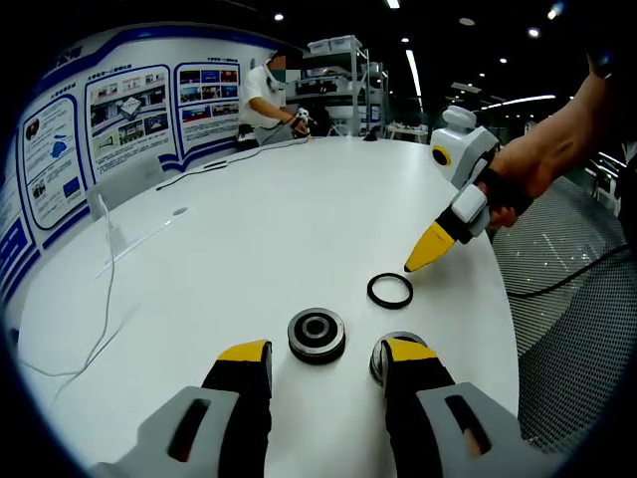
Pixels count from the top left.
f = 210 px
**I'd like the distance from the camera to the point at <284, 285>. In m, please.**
It's about 0.211 m away.

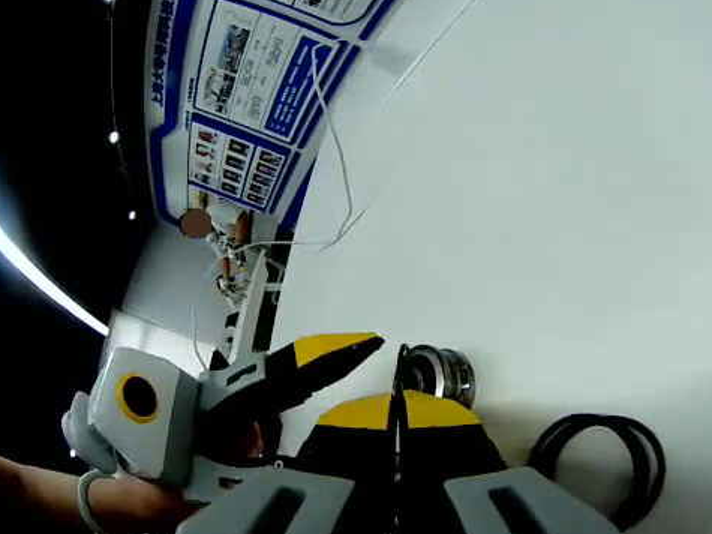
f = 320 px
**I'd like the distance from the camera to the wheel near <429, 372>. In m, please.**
It's about 0.133 m away.

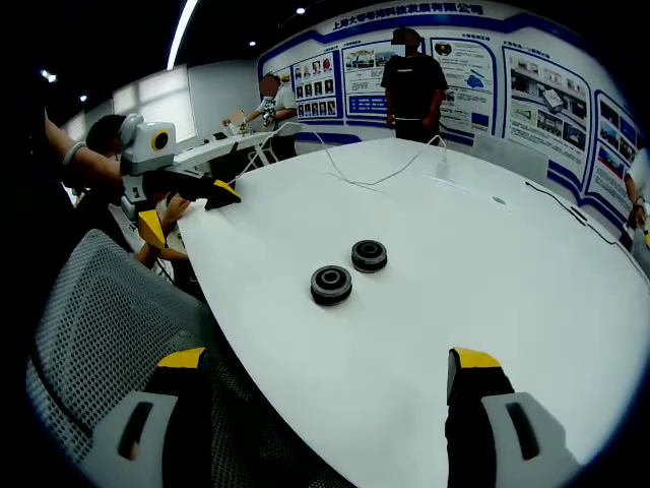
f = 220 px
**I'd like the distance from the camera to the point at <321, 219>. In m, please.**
It's about 0.358 m away.

